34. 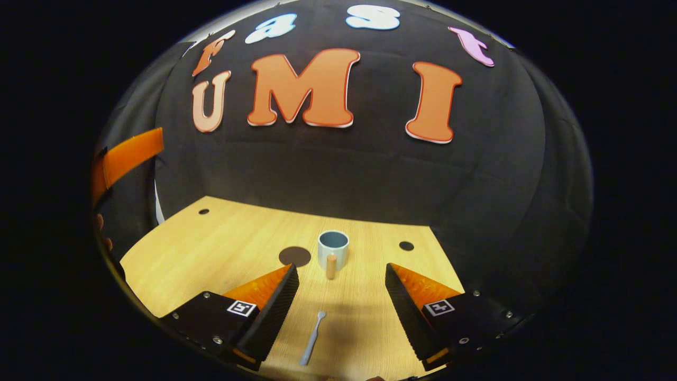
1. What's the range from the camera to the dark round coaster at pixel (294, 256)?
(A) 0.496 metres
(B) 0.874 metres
A
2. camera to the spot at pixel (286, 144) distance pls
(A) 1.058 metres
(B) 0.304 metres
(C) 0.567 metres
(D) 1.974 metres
C
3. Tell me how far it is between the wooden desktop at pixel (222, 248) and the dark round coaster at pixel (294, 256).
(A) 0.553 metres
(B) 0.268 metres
B
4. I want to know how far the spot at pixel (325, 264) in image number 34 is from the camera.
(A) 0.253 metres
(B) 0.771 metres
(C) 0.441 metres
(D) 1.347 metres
C
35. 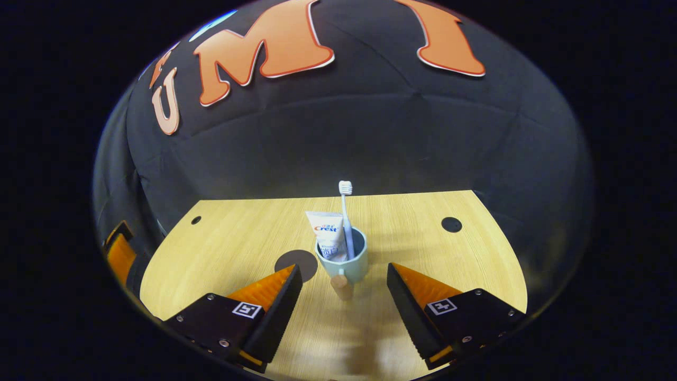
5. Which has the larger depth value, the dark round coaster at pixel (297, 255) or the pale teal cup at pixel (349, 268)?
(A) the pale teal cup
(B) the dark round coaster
B
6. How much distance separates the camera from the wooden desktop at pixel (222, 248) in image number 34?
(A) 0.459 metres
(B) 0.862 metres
A
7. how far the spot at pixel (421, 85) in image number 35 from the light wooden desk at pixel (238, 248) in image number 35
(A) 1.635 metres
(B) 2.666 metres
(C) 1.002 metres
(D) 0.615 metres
D
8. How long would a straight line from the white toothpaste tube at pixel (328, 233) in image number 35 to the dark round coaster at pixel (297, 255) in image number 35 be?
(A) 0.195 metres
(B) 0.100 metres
A
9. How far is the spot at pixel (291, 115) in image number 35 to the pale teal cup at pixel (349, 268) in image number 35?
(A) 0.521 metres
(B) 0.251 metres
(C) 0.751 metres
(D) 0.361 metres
D
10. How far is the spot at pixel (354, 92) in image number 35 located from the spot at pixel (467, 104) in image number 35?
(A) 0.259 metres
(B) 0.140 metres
A
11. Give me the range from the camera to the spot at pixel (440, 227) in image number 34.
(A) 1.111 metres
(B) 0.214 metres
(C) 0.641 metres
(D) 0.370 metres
C
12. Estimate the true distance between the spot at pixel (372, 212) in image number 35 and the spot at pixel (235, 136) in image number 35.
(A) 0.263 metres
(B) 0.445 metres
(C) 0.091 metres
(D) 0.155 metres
B
